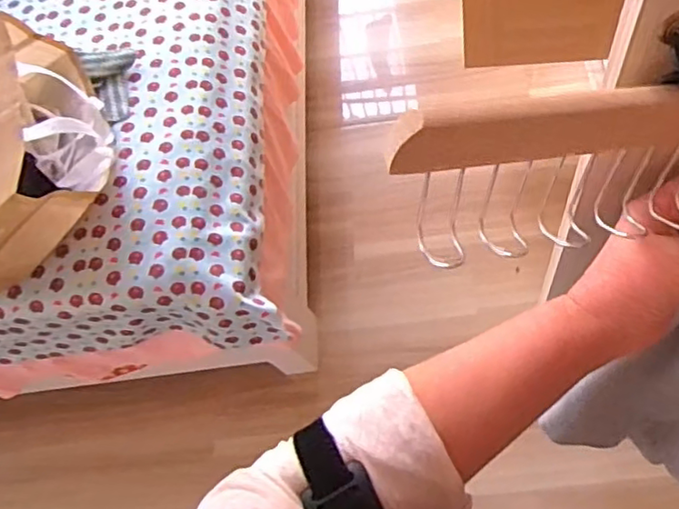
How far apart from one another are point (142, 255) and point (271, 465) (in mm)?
667

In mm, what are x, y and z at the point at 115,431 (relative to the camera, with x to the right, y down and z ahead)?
(-482, 383, 1470)

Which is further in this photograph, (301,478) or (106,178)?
(106,178)

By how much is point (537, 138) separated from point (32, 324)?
91.4 centimetres

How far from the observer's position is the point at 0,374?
1154mm

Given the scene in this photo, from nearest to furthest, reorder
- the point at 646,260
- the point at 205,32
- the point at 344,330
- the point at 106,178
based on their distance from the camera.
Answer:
the point at 646,260
the point at 106,178
the point at 205,32
the point at 344,330

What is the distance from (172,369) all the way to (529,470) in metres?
0.729

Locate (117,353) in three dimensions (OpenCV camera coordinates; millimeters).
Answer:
(-365, 160, 1104)

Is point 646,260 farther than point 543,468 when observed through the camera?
No

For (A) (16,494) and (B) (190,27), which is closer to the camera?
(B) (190,27)

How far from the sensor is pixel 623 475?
1.138 m

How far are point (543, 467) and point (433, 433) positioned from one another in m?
0.991

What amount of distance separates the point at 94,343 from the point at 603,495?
0.949 meters

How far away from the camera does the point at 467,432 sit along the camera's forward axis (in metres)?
0.322

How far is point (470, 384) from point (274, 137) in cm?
92.6

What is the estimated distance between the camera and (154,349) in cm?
113.2

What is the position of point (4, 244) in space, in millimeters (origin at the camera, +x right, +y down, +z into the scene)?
(-429, -19, 857)

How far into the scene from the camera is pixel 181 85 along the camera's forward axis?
40.91 inches

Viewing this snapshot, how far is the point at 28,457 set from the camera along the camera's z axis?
144.6 centimetres

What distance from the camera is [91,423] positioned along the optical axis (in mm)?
1444

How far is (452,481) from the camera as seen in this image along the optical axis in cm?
32.1

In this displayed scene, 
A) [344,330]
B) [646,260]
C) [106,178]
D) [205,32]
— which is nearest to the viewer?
[646,260]

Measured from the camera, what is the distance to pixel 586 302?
314 mm
